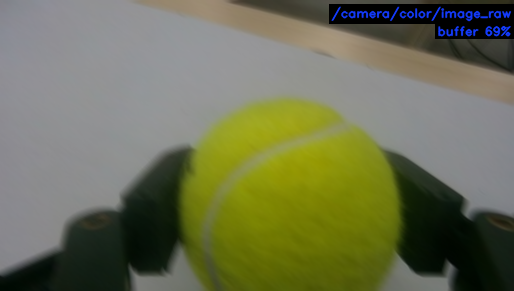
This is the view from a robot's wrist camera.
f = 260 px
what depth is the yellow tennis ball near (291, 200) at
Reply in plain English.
It's about 59 mm away.

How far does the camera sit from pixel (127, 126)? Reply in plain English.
It's 183 mm away.

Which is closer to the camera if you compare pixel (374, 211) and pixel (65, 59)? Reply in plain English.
Pixel (374, 211) is the nearer one.

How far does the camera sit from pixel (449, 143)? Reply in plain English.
It's about 193 mm away.

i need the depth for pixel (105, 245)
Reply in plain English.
I'd say 55 mm.

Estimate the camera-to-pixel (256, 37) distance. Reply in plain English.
Maybe 263 mm.

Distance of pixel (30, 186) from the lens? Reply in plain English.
The camera is 151 mm from pixel (30, 186).

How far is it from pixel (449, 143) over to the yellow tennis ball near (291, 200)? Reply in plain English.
Around 191 mm.

